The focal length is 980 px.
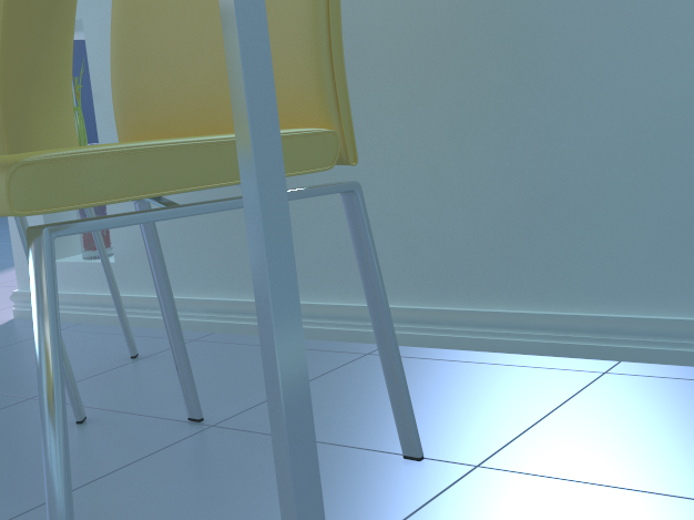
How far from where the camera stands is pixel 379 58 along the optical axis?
1525 millimetres

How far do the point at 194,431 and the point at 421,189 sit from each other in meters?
0.52

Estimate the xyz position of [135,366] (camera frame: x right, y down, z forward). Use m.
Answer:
(-0.35, 0.18, 1.65)

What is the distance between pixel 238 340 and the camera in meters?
1.75

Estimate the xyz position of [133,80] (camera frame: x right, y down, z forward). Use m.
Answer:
(-0.26, -0.21, 1.16)

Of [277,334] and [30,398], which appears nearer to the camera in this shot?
[277,334]

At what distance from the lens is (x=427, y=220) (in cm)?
153

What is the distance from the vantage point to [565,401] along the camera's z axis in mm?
1234

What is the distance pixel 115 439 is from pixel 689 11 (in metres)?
0.91

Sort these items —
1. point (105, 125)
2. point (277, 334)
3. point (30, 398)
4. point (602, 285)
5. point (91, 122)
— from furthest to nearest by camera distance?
point (91, 122) → point (105, 125) → point (30, 398) → point (602, 285) → point (277, 334)

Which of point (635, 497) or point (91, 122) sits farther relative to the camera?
point (91, 122)

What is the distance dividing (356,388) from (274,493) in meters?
0.36

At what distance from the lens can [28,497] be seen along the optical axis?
1103mm

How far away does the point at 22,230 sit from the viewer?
1.31m

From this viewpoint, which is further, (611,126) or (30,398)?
(30,398)

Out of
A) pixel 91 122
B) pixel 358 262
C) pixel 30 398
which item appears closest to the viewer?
pixel 358 262

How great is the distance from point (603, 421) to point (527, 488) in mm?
204

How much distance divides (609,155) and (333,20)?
0.53m

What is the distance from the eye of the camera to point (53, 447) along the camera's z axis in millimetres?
720

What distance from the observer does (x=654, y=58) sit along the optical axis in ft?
4.19

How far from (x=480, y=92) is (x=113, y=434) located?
2.31 ft

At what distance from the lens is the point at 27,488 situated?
1.13m

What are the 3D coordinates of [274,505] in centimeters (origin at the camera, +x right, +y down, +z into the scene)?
(-7, 25, 101)
